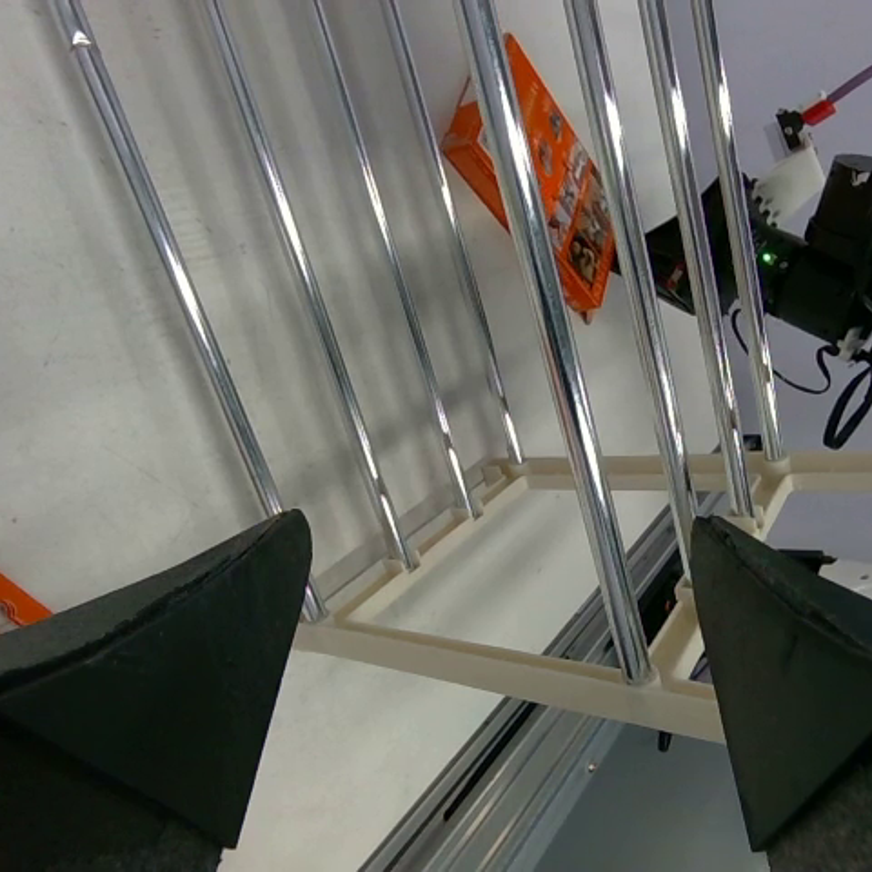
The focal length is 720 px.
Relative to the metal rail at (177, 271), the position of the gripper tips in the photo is lower.
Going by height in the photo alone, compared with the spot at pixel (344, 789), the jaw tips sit higher.
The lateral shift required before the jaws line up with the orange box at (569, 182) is 1.2 inches right.
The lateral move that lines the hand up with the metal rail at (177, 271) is 5.3 inches left.
